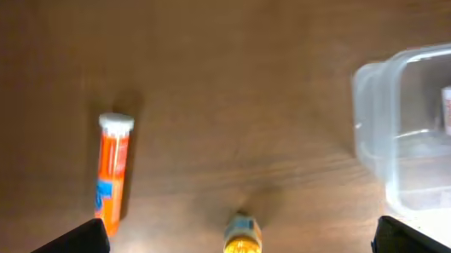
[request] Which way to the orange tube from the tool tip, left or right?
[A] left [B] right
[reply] A
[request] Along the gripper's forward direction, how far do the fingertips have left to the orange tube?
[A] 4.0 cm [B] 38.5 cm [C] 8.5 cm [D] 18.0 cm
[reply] D
